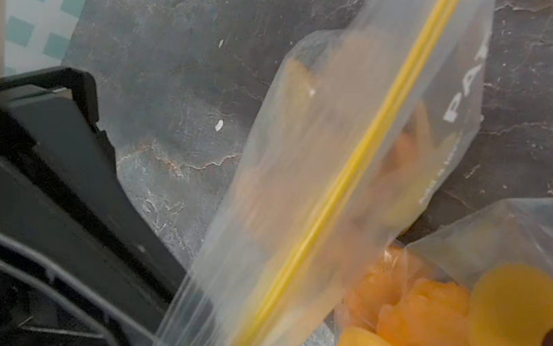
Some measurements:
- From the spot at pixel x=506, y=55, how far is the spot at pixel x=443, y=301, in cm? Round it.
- Just about 10 centimetres.
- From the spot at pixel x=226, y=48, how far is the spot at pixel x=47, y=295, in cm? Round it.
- Just about 23 centimetres.
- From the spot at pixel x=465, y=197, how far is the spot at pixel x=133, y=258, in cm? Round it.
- Just about 14 centimetres.
